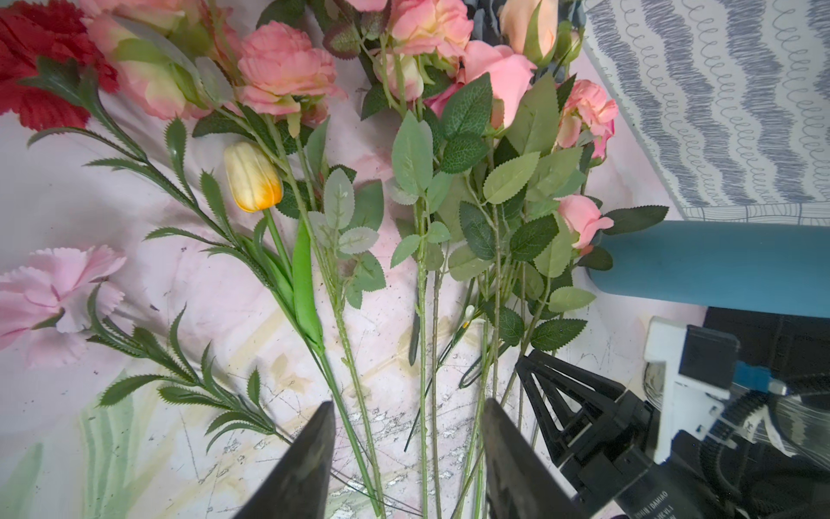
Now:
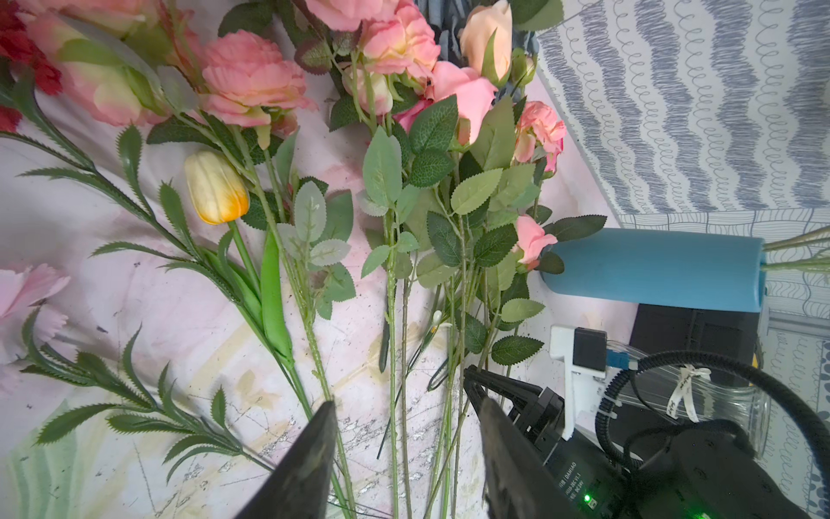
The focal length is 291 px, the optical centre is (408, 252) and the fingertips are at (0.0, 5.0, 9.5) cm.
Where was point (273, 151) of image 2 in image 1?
[304, 140]
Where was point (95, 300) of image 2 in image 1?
[149, 281]
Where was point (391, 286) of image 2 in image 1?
[421, 278]
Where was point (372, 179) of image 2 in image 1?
[402, 166]
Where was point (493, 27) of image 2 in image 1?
[537, 0]
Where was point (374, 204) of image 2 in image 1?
[404, 192]
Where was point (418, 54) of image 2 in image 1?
[449, 31]
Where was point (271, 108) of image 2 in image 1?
[303, 98]
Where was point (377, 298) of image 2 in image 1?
[408, 290]
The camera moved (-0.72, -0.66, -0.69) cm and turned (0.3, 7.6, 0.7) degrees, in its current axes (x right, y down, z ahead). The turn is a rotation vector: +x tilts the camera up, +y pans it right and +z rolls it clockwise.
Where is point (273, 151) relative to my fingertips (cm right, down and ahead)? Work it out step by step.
Same point in image 1: (304, 140)
Lens distortion: small
Corrected for the turn = (304, 140) rotated by (-0.3, -7.6, -0.7) degrees = (257, 137)
Shift in x = 257 − 273 = -16 px
Pixels from centre = 257 − 408 = -151 px
Depth = (focal length × move right − pixels from centre × move ahead) / shift = (291 × (-0.72) − (-151) × (-0.69)) / (-16) = (-209.52 − 104.19) / (-16) = -313.71 / (-16) = 19.6 cm
Right of the camera ≈ -9.1 cm
Down from the camera ≈ -6.4 cm
Offset = (right, down, depth) − fingertips = (-9.1, -6.4, 19.6) − (0.0, 5.0, 9.5) = (-9.1, -11.4, 10.1) cm
Between the fingers? no
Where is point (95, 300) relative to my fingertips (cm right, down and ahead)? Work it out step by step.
Same point in image 1: (149, 281)
Lens distortion: small
Corrected for the turn = (149, 281) rotated by (-0.3, -7.6, -0.7) degrees = (70, 291)
Shift in x = 70 − 95 = -25 px
Pixels from centre = 70 − 408 = -338 px
Depth = (focal length × move right − pixels from centre × move ahead) / shift = (291 × (-0.72) − (-338) × (-0.69)) / (-25) = (-209.52 − 233.22) / (-25) = -442.74 / (-25) = 17.7 cm
Right of the camera = (x − centre x) × depth / focal length = (95 − 408) × 17.7 / 291 = -19.0 cm
Down from the camera = (y − centre y) × depth / focal length = (300 − 252) × 17.7 / 291 = 2.9 cm
Offset = (right, down, depth) − fingertips = (-19.0, 2.9, 17.7) − (0.0, 5.0, 9.5) = (-19.0, -2.1, 8.2) cm
Between the fingers? no
